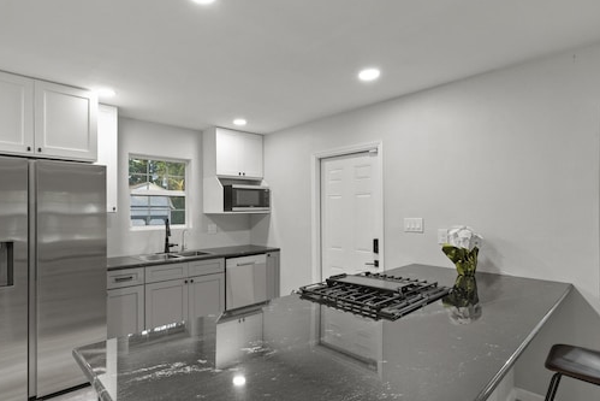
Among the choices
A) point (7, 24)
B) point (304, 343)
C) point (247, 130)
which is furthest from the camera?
point (247, 130)

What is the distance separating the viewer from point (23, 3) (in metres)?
1.60

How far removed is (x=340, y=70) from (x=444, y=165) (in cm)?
117

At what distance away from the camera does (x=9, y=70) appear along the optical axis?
231 centimetres

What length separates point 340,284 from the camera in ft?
7.09

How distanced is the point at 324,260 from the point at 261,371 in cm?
296

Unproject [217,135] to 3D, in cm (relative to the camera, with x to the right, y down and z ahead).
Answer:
(-101, -78, 406)

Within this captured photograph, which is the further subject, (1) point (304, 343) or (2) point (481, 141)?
(2) point (481, 141)

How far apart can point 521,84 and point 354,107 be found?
1406 millimetres

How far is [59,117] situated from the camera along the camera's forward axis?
8.43ft

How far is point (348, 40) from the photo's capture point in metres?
2.15

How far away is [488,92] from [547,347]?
185 cm

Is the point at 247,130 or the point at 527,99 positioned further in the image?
the point at 247,130

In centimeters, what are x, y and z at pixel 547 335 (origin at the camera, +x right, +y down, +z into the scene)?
(166, 91, 242)

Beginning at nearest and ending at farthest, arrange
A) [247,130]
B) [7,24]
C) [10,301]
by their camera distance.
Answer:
[7,24]
[10,301]
[247,130]

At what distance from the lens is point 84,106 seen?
2.72m

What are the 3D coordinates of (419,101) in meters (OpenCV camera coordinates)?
(1.03, -0.86, 3.09)

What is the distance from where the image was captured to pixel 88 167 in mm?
2627

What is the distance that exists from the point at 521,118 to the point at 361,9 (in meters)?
1.51

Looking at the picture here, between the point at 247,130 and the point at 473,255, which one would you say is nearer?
the point at 473,255

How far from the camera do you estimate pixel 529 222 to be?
98.9 inches

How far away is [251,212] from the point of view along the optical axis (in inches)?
168

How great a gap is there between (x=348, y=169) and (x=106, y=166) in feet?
7.67
